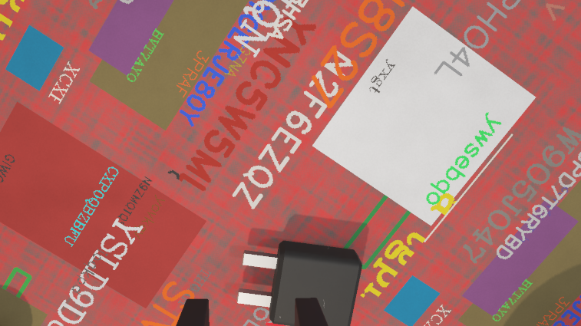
* **the plug @ (306,279) fingertip range (millimetres):** 104
* **fingers closest to the spot at pixel (573,272) or the spot at pixel (370,201):** spot at pixel (370,201)
* **gripper tip distance to the spot at pixel (124,215) (millimetres):** 131
